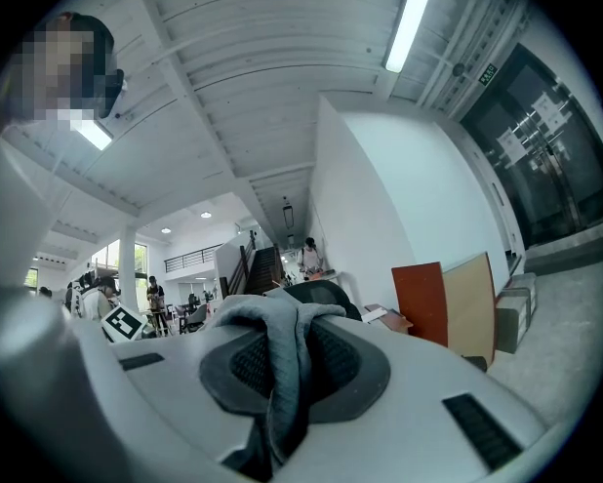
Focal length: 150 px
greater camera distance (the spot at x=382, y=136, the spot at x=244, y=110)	spot at x=244, y=110
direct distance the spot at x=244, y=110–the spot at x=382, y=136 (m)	1.44
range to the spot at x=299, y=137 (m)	1.79
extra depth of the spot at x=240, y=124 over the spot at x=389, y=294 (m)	0.24
